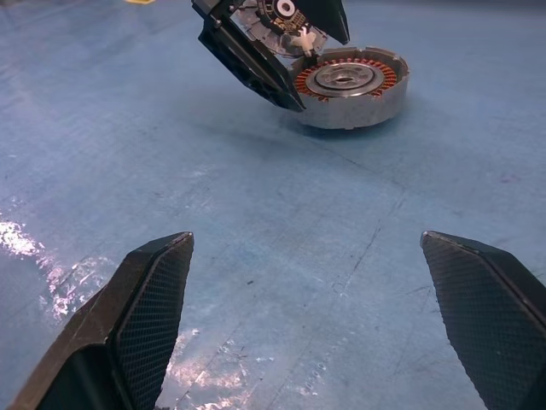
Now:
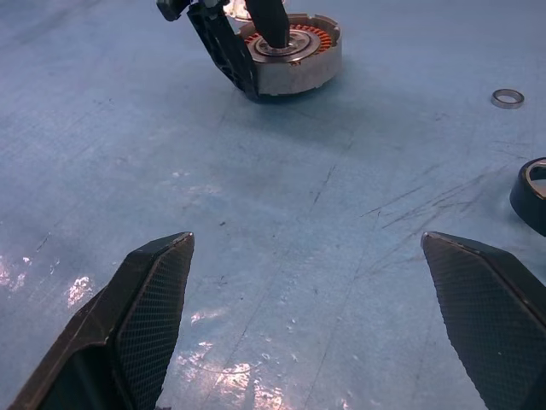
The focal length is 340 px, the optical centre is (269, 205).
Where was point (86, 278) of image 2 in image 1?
hidden
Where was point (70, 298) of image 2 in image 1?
hidden
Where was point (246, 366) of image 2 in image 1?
out of view
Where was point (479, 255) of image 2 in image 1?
on the gripper
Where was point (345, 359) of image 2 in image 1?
out of view
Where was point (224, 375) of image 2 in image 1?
out of view
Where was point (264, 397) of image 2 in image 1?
out of view
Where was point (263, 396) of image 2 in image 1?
out of view
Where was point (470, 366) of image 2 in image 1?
on the gripper
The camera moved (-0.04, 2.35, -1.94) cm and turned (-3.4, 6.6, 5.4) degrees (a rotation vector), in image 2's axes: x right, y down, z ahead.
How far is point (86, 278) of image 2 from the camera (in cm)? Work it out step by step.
Match in image 1: hidden, so can't triangulate
Depth by eye ≈ 20.4 cm
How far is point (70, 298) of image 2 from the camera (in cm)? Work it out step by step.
Match in image 1: hidden, so can't triangulate
Depth by eye ≈ 19.6 cm
